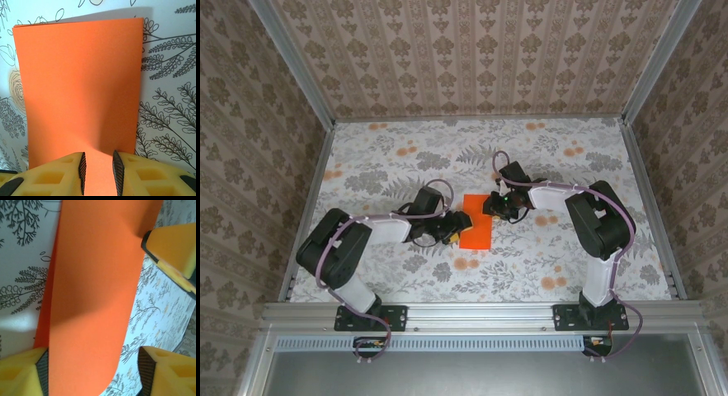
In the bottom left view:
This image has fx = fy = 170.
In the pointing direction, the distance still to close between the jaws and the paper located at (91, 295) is 30mm.
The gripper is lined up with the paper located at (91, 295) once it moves 3mm left and 21mm up.
